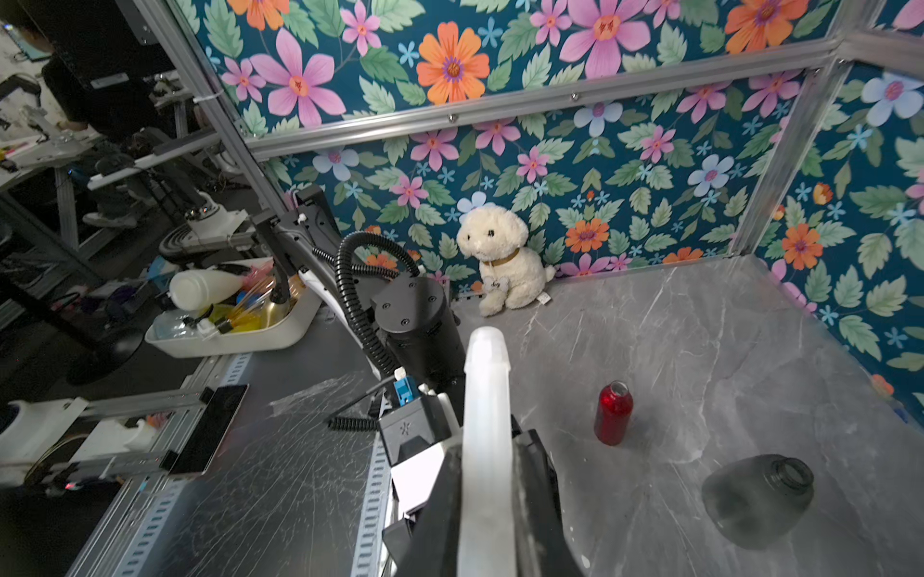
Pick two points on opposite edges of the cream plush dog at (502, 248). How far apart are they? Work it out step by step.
True size ≈ 21.8 cm
Edges: (489, 206), (522, 306)
Size in the image = √((522 - 489)² + (306 - 206)²) = 105 px
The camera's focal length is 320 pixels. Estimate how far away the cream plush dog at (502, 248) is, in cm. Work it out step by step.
Depth = focal length × true size / size in the image = 320 × 21.8 / 105 = 66.4 cm
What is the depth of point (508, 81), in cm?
54.7
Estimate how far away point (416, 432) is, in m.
0.176
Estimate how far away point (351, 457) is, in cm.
56.7
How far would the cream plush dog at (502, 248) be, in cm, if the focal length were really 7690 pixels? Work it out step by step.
Depth = focal length × true size / size in the image = 7690 × 21.8 / 105 = 1596.6 cm
